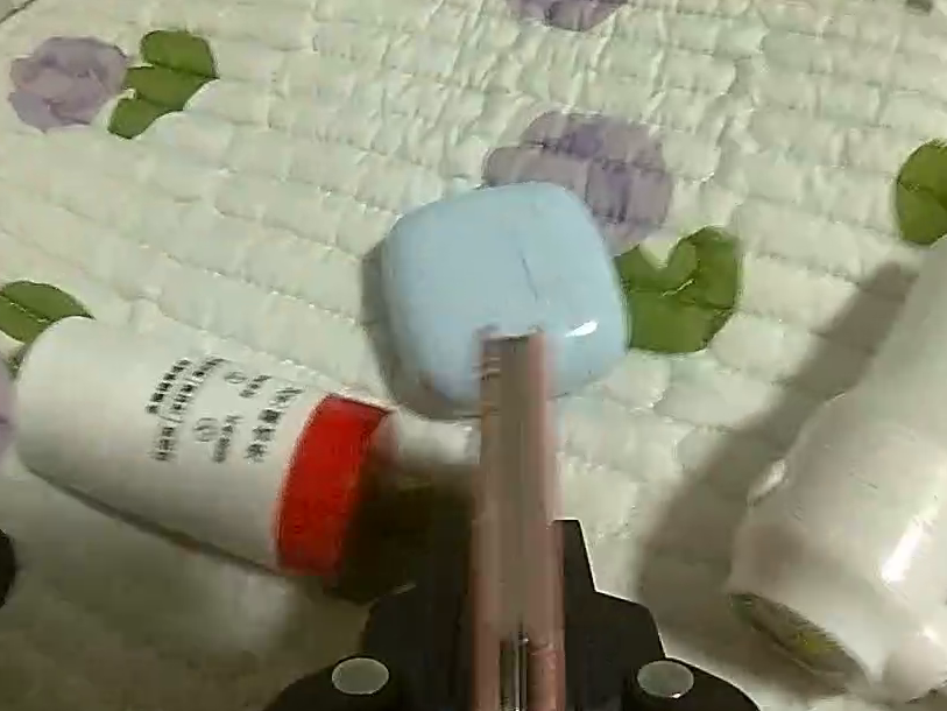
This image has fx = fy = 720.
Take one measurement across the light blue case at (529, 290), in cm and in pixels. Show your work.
Real span ≈ 5.6 cm
Edges: (366, 329), (617, 269)
Span in the image = √((617 − 366)² + (329 − 269)²) = 258 px
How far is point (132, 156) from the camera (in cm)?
16.9
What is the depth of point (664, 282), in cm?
15.7
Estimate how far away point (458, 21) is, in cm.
18.9
